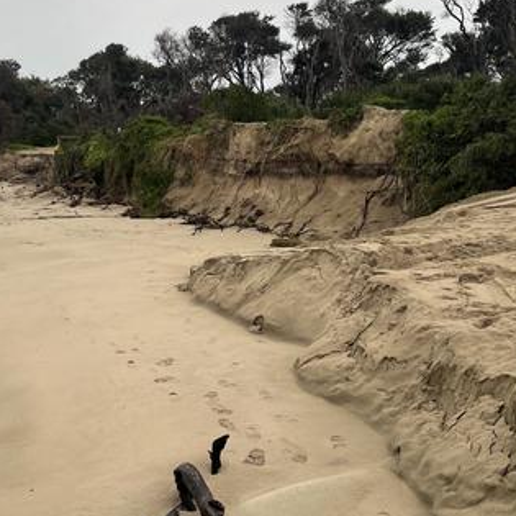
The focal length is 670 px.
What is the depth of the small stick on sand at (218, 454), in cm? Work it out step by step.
Opposite edges: (222, 434), (212, 475)
True size ≈ 21.8 cm
Size in pixels = sqrt((222 - 212)^2 + (475 - 434)^2) = 42 px
Distance from the camera = focal length * true size / size in pixels = 670 * 21.8 / 42 = 347.8 cm
